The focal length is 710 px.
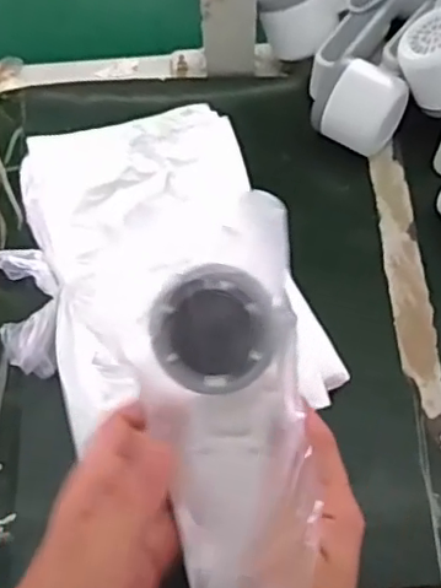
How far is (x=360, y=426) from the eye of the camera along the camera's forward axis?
471 millimetres

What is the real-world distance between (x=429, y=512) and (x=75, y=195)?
0.315 m

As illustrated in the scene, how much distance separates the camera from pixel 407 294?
516 millimetres

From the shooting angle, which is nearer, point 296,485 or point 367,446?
point 296,485

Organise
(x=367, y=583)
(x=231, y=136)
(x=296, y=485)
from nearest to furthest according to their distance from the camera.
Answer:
(x=296, y=485), (x=367, y=583), (x=231, y=136)

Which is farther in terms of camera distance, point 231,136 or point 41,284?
point 231,136

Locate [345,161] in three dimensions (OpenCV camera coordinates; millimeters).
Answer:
(98, -101, 568)

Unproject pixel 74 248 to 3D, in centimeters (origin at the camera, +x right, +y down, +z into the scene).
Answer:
(-9.5, -2.8, 46.8)

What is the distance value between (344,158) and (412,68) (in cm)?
8.0

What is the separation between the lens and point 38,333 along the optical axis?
0.469m

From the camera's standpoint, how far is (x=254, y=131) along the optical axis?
571mm

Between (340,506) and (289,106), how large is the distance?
0.354 meters

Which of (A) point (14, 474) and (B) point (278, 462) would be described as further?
(A) point (14, 474)

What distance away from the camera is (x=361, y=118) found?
1.740 feet

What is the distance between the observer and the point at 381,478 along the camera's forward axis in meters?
0.456

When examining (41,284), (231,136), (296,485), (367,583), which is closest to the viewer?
(296,485)

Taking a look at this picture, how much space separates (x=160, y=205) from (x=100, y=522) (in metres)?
0.240

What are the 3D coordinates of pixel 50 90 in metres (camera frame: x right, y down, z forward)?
(-0.136, -0.161, 0.593)

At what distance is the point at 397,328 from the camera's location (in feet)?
1.659

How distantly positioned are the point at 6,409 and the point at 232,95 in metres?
0.291

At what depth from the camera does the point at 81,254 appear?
0.467 metres

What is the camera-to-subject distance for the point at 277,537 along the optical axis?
0.996ft

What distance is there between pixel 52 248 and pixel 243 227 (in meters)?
0.129
